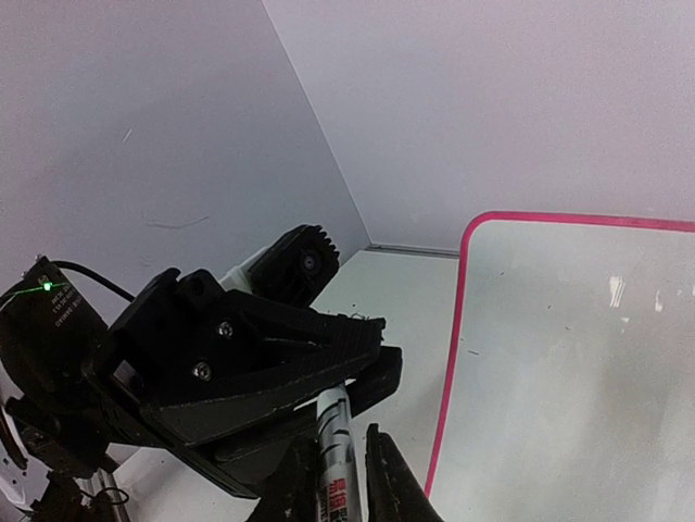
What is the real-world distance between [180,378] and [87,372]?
3.7 cm

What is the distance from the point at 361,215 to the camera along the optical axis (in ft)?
2.89

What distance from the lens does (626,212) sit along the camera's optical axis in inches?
16.92

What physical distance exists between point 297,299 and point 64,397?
0.15 m

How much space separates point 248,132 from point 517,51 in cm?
49.8

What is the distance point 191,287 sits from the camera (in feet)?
0.47

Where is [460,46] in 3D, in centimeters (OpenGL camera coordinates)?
(18.0, 31.8, -47.0)

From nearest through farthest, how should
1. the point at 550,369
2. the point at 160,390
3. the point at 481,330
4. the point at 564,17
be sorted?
1. the point at 160,390
2. the point at 550,369
3. the point at 481,330
4. the point at 564,17

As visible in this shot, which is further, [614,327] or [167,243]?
[167,243]

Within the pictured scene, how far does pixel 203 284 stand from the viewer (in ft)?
0.48

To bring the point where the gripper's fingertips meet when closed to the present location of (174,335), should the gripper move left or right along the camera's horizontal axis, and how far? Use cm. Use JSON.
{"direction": "left", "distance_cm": 7.0}

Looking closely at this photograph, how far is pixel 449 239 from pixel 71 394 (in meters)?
0.68

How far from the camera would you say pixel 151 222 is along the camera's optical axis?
578 millimetres

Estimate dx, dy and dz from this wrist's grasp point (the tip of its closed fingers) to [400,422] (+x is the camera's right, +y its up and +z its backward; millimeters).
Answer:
(72, -144, -329)

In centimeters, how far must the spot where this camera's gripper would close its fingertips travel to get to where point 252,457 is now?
4.8

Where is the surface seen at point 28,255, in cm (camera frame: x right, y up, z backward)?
(-48.3, 1.1, -44.3)

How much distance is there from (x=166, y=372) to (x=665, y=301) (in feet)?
0.80

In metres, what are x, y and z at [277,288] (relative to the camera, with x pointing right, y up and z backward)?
(-0.033, -0.014, -0.198)

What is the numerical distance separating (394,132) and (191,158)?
0.37 m

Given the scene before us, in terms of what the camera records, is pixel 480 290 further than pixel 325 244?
Yes

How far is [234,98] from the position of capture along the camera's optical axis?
65.2 cm

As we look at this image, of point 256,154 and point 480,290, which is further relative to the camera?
point 256,154

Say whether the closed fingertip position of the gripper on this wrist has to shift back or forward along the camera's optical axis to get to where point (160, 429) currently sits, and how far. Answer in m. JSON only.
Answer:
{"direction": "forward", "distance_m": 0.021}

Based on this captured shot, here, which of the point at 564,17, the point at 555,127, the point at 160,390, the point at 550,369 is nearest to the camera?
the point at 160,390

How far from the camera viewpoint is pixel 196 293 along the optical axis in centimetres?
14.5

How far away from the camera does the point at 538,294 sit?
0.699ft

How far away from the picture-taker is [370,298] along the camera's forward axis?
67.8cm
